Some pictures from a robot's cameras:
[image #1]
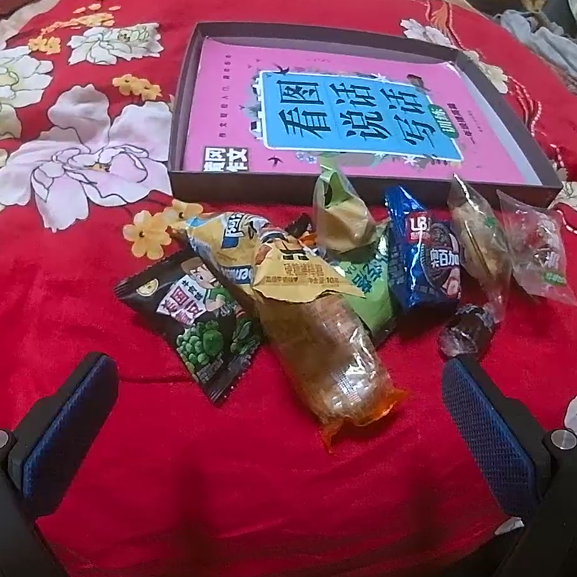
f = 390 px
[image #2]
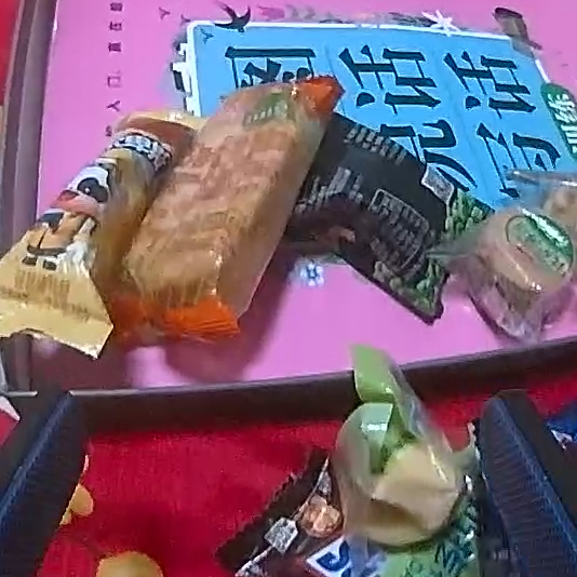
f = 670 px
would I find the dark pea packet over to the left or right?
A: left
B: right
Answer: B
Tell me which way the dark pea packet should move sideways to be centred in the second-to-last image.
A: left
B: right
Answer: B
